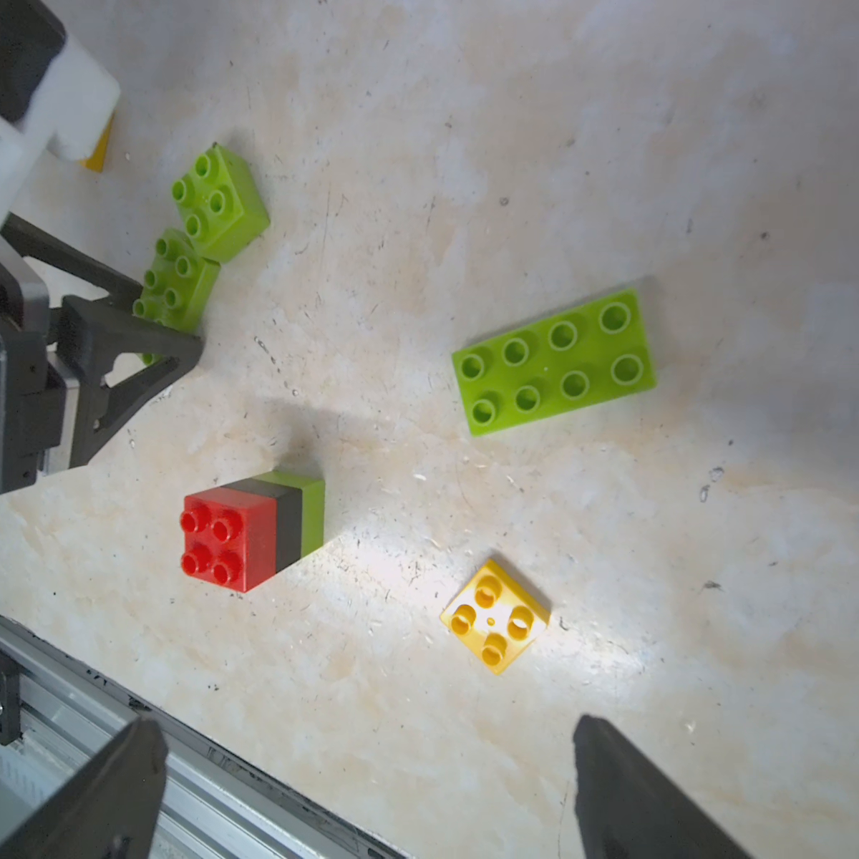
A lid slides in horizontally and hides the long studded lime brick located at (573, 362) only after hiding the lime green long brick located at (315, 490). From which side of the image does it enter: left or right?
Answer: Left.
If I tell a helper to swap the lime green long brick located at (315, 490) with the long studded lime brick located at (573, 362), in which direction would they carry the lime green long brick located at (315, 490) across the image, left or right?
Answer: Right.
